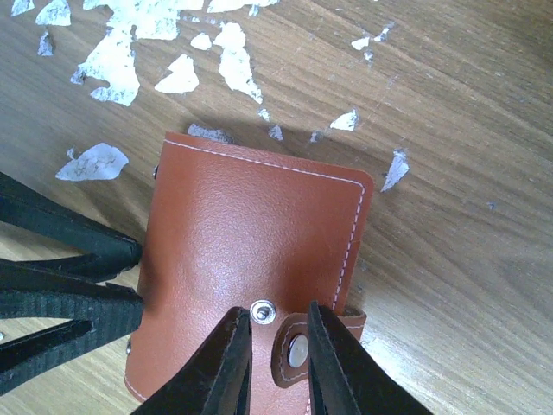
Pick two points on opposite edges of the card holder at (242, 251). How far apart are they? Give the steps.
Physical size ~ 7.6 cm
Opposite edges: (141, 264), (346, 296)
Size in pixels = sqrt((346 - 141)**2 + (296 - 264)**2) = 207 px
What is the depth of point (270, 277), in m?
0.11
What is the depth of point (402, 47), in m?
0.11
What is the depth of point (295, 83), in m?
0.12
